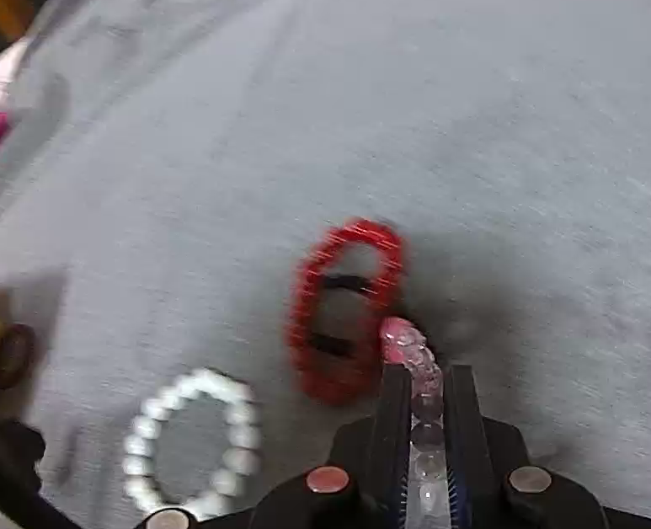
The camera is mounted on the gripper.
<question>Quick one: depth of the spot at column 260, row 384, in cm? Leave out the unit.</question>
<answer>19.8</answer>
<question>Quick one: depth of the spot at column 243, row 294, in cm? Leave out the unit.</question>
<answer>23.0</answer>
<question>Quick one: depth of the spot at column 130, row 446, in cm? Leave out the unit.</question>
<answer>20.4</answer>
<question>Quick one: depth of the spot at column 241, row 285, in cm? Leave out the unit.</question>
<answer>23.4</answer>
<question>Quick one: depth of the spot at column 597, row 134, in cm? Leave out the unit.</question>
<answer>19.7</answer>
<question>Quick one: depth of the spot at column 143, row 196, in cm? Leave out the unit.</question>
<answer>32.6</answer>
